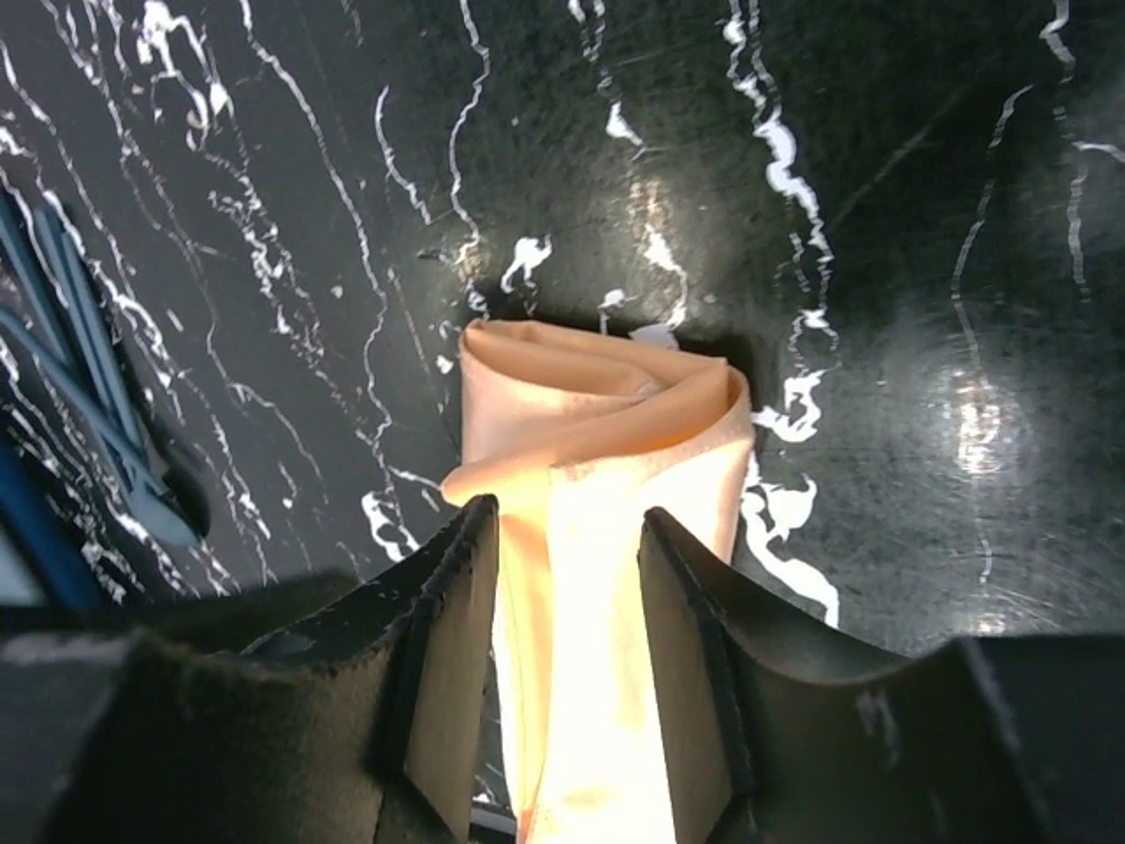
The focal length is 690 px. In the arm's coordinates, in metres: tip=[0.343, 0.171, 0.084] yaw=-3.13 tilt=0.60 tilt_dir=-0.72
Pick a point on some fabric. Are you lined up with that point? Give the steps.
Fabric: pixel (591, 429)
Where the gripper would land, going straight down: (633, 438)
Gap right in the picture ≈ -0.011 m
Gap up in the picture ≈ 0.000 m
Picture right, in the arm's axes = (cos(yaw), sin(yaw)) = (cos(-3.13), sin(-3.13)) = (-1.000, -0.012)
Picture up, in the arm's axes = (-sin(yaw), cos(yaw)) = (0.012, -1.000)
Move = gap right * picture right + gap up * picture up = -0.011 * (-1.000, -0.012) + 0.000 * (0.012, -1.000) = (0.011, 0.000) m
Goal = tip + move = (0.343, 0.171) + (0.011, 0.000) = (0.354, 0.171) m
Length of the move = sqrt(0.011^2 + 0.000^2) = 0.011 m
Lined up (within 0.02 m)? 0.011 < 0.02, so yes
